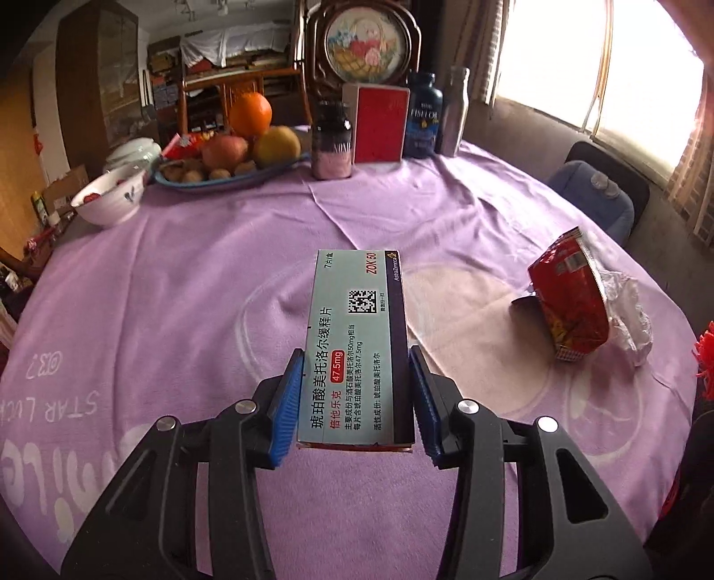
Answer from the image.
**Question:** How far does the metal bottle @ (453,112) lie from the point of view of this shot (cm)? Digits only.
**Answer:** 47.6

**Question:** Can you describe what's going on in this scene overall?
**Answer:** A two-jawed gripper is holding a medicine box with Chinese text above a table covered in a purple cloth. At the far end are a plate of fruit, a bowl, several bottles and a red box, while a red packet lies to the right. Wooden chairs and a cluttered room are behind the table, with bright light coming through a window.

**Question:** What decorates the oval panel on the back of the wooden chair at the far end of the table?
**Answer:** It shows a colourful picture of a basket filled with fruit or flowers.

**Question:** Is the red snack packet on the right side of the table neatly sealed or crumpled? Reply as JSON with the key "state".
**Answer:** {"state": "crumpled"}

